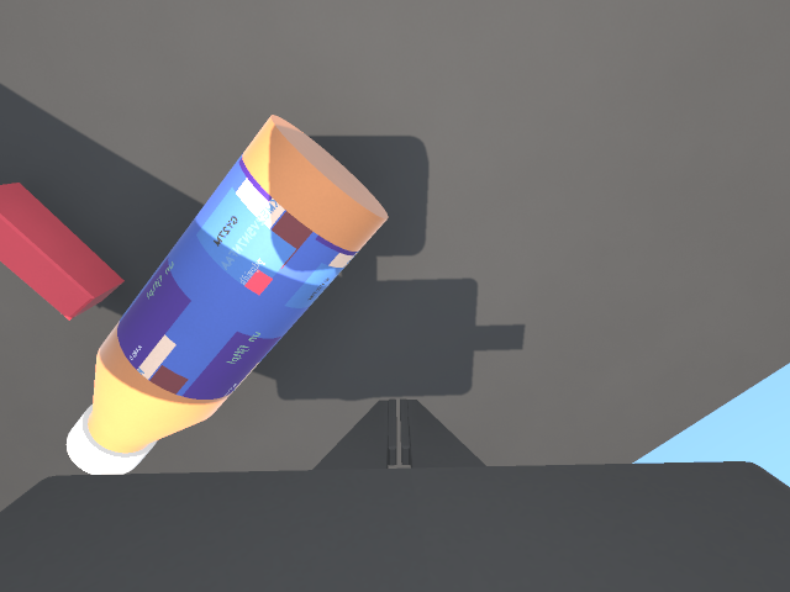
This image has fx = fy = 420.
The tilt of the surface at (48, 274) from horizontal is 0 deg.
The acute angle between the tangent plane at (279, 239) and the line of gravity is 86 deg.
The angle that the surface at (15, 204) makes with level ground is 90 deg.
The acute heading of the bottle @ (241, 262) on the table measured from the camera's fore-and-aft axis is 46 deg.
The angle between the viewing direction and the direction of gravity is 21 deg.
